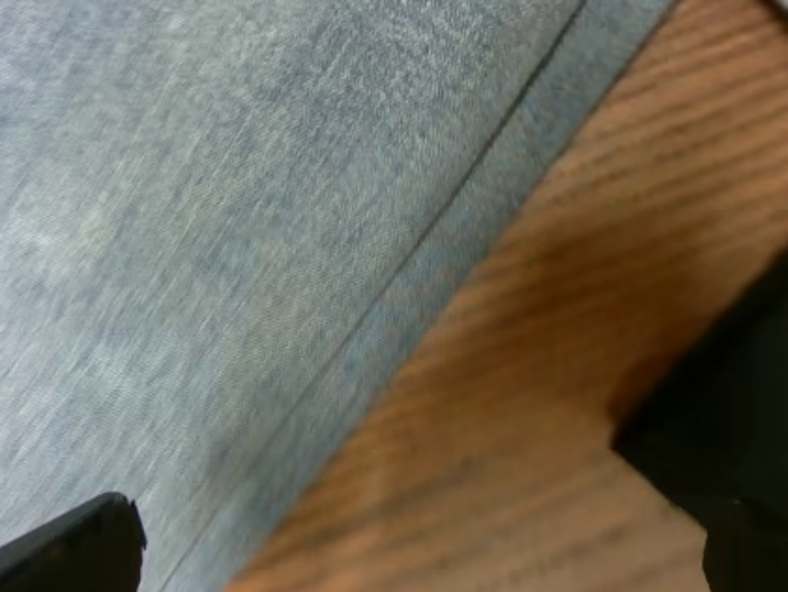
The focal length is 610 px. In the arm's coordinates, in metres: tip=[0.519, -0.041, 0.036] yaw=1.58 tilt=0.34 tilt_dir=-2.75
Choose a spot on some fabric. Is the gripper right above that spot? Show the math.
Fabric: pixel (186, 169)
Spot straight below the gripper: (446, 446)
Offset right in the image ≈ -0.058 m
Offset up in the image ≈ 0.060 m
Image right, in the arm's axes = (cos(yaw), sin(yaw)) = (cos(1.58), sin(1.58)) = (-0.009, 1.000)
Image up, in the arm's axes = (-sin(yaw), cos(yaw)) = (-1.000, -0.009)
Move = offset right × image right + offset up × image up = -0.058 × (-0.009, 1.000) + 0.060 × (-1.000, -0.009) = (-0.059, -0.059) m
Target = tip + move = (0.519, -0.041) + (-0.059, -0.059) = (0.460, -0.100) m
Length of the move = √((-0.059)² + (-0.059)²) = 0.083 m
Lined up (within 0.02 m)? 0.083 ≥ 0.02, so no
